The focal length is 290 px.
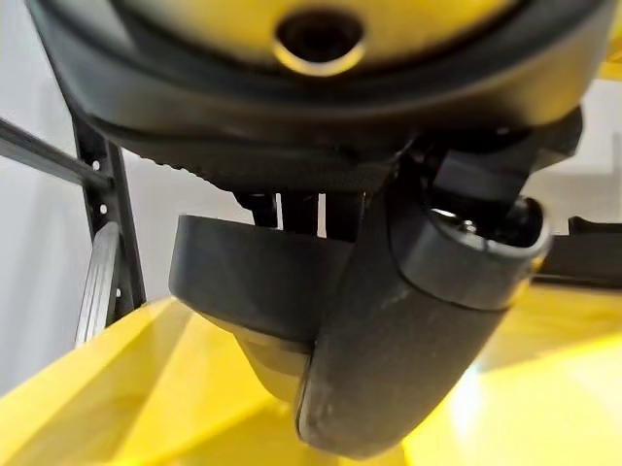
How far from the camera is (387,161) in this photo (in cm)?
6.2

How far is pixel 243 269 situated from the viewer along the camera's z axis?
8.8cm

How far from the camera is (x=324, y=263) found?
85mm

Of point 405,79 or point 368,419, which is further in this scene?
point 368,419

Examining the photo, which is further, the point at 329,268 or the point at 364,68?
the point at 329,268

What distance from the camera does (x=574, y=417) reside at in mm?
116

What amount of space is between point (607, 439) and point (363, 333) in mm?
112

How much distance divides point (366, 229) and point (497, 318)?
33mm

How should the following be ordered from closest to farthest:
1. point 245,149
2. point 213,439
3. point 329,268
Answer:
point 245,149 → point 329,268 → point 213,439

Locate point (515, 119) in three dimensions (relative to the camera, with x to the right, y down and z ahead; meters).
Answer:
(0.033, -0.022, 0.050)

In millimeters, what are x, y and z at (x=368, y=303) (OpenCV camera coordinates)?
(11, 13, 67)

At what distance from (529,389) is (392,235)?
5.00 inches

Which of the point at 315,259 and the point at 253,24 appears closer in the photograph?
the point at 253,24

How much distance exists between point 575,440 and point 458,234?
11.2 cm

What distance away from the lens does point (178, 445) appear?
11.7cm

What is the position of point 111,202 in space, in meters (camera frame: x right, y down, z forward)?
(-0.381, -0.077, 0.533)

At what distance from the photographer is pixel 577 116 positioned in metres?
0.053

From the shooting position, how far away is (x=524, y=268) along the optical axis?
0.184 ft

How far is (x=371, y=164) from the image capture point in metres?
0.063

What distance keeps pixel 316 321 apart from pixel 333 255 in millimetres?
20

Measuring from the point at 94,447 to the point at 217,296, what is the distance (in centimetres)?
9.4

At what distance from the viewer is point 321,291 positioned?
85 mm

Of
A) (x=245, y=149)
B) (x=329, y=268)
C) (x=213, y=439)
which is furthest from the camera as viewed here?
(x=213, y=439)
